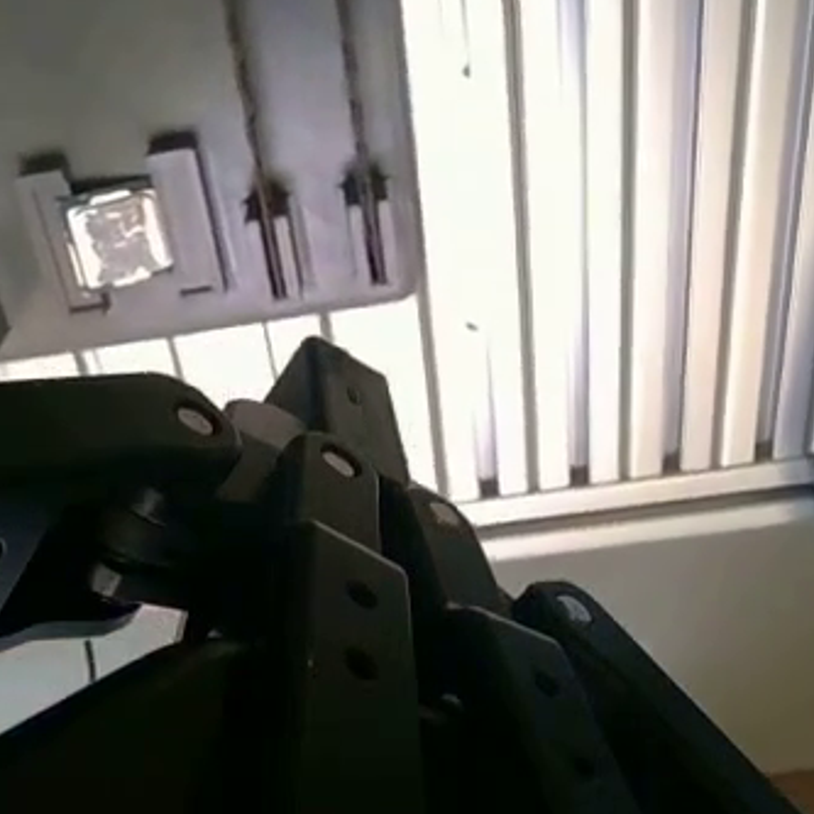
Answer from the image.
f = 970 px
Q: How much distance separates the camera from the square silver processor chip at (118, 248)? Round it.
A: approximately 35 centimetres
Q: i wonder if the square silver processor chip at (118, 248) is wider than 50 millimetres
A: no
